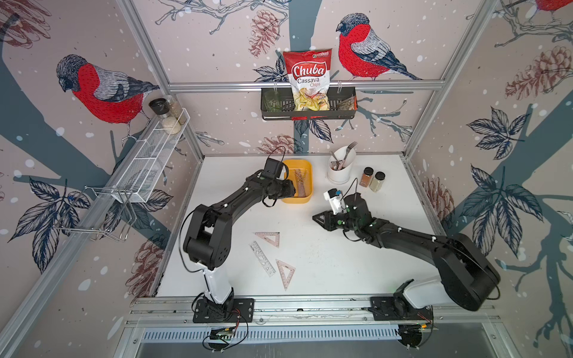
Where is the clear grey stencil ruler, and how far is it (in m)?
(301, 266), 0.846 m
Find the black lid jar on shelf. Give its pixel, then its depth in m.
(161, 106), 0.788 m
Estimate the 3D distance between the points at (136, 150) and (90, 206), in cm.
22.1
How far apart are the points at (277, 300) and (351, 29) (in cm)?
103.8
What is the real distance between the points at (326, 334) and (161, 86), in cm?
113.7
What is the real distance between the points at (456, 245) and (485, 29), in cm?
78.7
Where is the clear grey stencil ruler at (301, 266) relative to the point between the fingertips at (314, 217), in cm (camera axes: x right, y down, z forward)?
-5.2, 19.0, -0.6
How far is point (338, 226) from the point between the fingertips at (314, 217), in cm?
12.0
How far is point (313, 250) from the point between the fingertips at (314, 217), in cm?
14.3
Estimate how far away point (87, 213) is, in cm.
58.3
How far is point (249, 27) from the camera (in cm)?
80.5
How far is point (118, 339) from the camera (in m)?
0.703
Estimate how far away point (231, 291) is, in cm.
66.7
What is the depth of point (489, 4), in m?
0.717
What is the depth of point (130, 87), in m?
0.774
